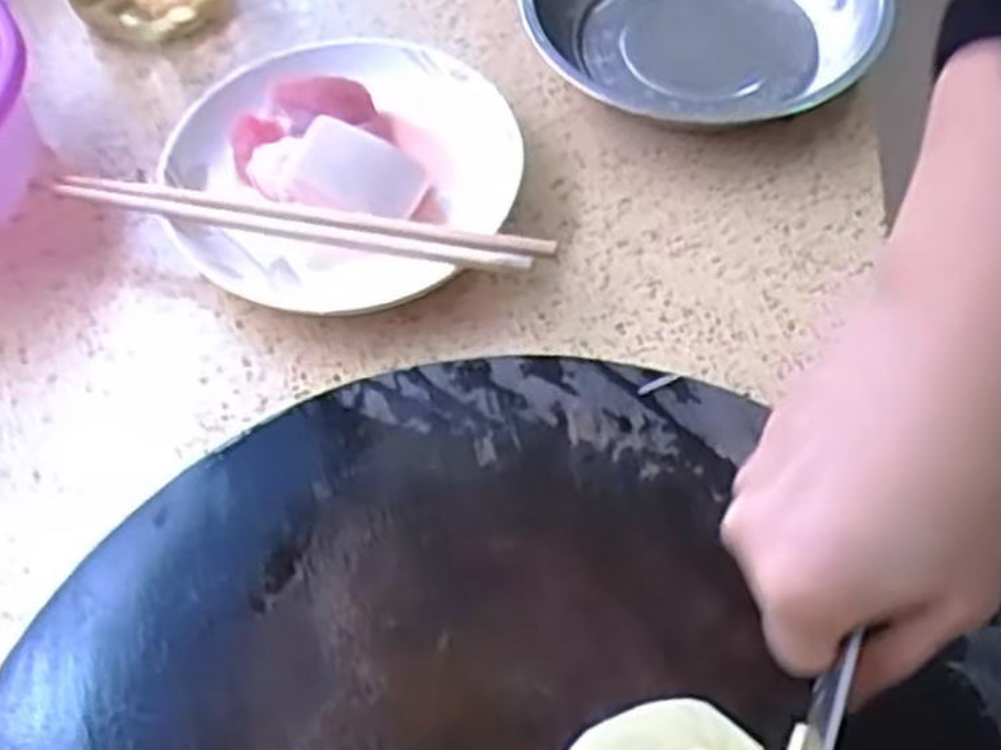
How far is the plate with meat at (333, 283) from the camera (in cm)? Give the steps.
Edge pixels: (155, 177), (524, 177)
Physical size ≈ 18.3 cm
Size in pixels = 524 - 155 = 369 px
Focal length ≈ 1070 px
Distance from the camera = focal length · physical size / size in pixels = 1070 · 18.3 / 369 = 53.1 cm
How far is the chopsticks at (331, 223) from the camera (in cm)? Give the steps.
Edge pixels: (49, 184), (555, 256)
Physical size ≈ 23.4 cm
Size in pixels = √((555 - 49)² + (256 - 184)²) = 511 px
Distance from the camera = focal length · physical size / size in pixels = 1070 · 23.4 / 511 = 49.0 cm
